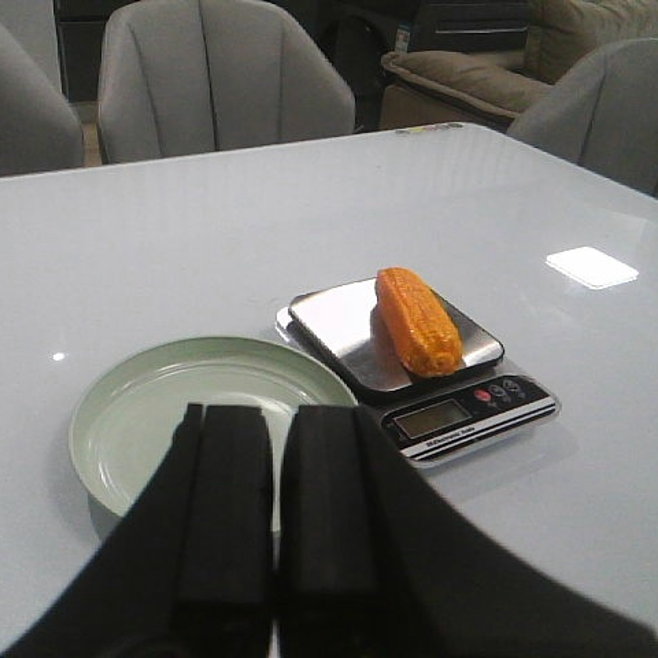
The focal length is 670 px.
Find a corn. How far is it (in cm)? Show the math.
Position in the image: (428, 343)
Edge pixels: (389, 335), (443, 308)
Apparent size = √((443 − 389)² + (335 − 308)²) = 60 px
Real size ≈ 4.6 cm
Depth = focal length × real size / apparent size = 670 × 4.6 / 60 = 51.4 cm
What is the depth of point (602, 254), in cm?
77.2
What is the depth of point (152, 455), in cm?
45.3
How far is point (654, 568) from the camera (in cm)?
41.1
